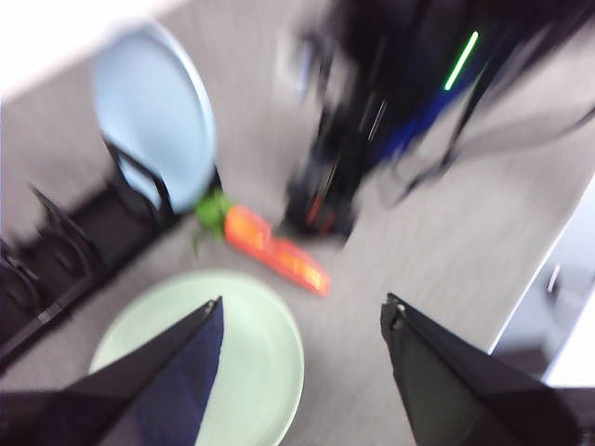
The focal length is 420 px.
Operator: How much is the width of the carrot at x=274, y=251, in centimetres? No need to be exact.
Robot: 4 centimetres.
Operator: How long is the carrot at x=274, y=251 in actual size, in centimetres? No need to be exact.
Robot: 14 centimetres.
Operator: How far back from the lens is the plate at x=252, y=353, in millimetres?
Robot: 425 millimetres.
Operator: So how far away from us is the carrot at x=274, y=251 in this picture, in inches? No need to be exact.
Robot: 19 inches.
